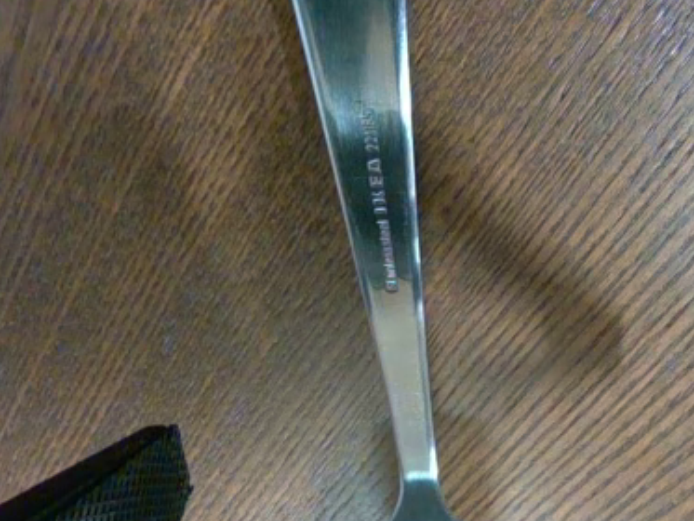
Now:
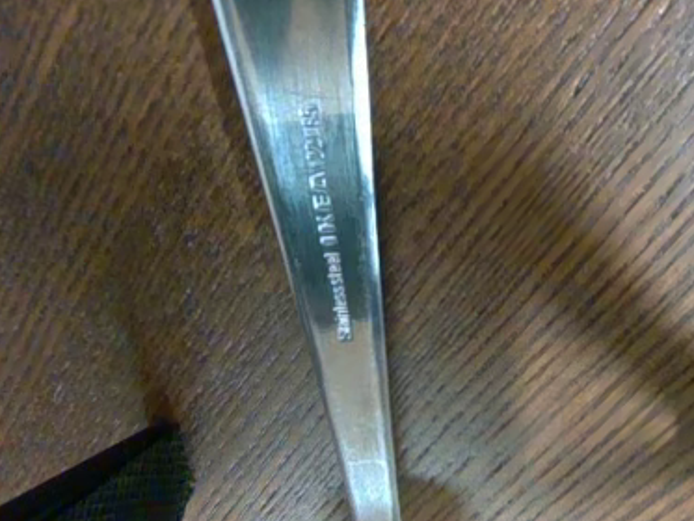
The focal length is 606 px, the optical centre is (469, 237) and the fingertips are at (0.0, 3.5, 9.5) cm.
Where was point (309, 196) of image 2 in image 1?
[366, 177]
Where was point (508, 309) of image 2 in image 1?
[517, 268]
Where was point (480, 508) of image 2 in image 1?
[499, 442]
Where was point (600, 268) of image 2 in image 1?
[587, 232]
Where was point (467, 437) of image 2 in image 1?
[486, 378]
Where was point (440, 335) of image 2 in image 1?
[463, 291]
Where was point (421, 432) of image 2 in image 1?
[449, 374]
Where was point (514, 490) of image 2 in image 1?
[526, 424]
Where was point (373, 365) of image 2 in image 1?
[413, 313]
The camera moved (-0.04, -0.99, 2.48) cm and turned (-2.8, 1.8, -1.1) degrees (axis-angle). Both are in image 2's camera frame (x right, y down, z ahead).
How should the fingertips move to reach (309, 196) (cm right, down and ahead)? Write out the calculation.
In image 1: (366, 177)
Lens distortion: small
Corrected for the turn = (366, 177) rotated by (2.8, -1.8, 1.1) degrees = (347, 144)
Disparity in y = 144 - 196 = -52 px
Pixels from centre = 144 - 237 = -93 px
Depth = (focal length · move down - pixels from centre · move ahead) / disparity = (606 · (-0.99) - (-93) · 2.48) / (-52) = (-599.94 - (-230.64)) / (-52) = -369.3 / (-52) = 7.1 cm
Right of the camera = (x - centre x) · depth / focal length = (309 - 469) · 7.1 / 606 = -1.9 cm
Down from the camera = (y - centre y) · depth / focal length = (196 - 237) · 7.1 / 606 = -0.5 cm
Offset = (right, down, depth) - fingertips = (-1.9, -0.5, 7.1) - (0.0, 3.5, 9.5) = (-1.9, -4.0, -2.4) cm
Between the fingers? no
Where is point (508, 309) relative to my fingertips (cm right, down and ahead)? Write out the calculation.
In image 1: (517, 268)
Lens distortion: small
Corrected for the turn = (517, 268) rotated by (2.8, -1.8, 1.1) degrees = (498, 239)
Disparity in y = 239 - 309 = -70 px
Pixels from centre = 239 - 237 = 2 px
Depth = (focal length · move down - pixels from centre · move ahead) / disparity = (606 · (-0.99) - 2 · 2.48) / (-70) = (-599.94 - 4.96) / (-70) = -604.9 / (-70) = 8.6 cm
Right of the camera = (x - centre x) · depth / focal length = (508 - 469) · 8.6 / 606 = 0.6 cm
Down from the camera = (y - centre y) · depth / focal length = (309 - 237) · 8.6 / 606 = 1.0 cm
Offset = (right, down, depth) - fingertips = (0.6, 1.0, 8.6) - (0.0, 3.5, 9.5) = (0.6, -2.5, -0.9) cm
Between the fingers? no
